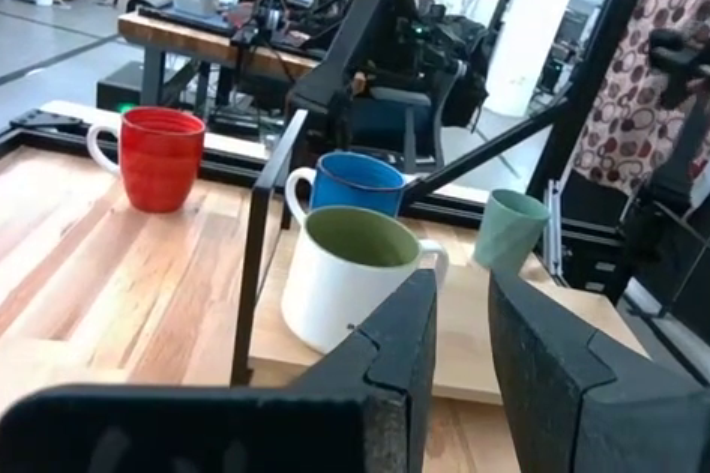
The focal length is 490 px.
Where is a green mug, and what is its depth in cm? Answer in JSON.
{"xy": [515, 212], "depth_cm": 64.4}
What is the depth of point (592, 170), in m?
3.153
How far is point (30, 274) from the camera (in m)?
0.426
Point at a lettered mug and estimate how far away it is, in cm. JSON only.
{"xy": [371, 250], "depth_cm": 41.8}
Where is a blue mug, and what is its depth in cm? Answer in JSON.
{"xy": [338, 180], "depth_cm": 43.2}
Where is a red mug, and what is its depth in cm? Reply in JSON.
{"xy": [158, 134], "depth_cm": 52.5}
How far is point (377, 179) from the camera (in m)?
0.491
